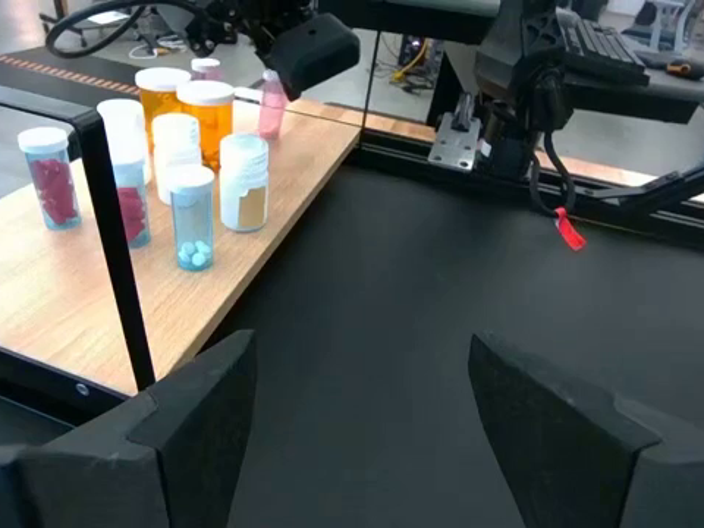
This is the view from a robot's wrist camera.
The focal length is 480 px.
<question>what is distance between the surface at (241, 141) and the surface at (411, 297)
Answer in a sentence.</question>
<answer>I'd say 6.8 inches.</answer>
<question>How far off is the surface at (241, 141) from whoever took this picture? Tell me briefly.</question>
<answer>Roughly 12.3 inches.</answer>
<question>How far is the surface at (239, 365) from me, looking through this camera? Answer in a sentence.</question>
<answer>The camera is 3.4 inches from the surface at (239, 365).</answer>
